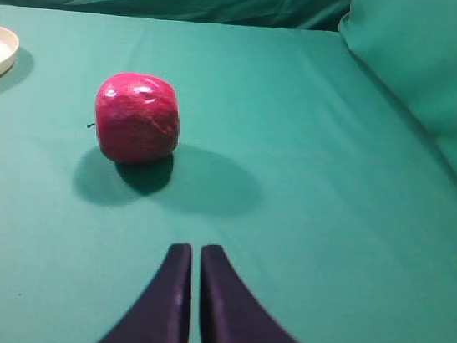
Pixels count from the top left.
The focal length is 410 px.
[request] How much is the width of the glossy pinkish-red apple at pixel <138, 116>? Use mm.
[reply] 68
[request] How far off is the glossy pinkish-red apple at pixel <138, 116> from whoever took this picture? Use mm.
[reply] 325
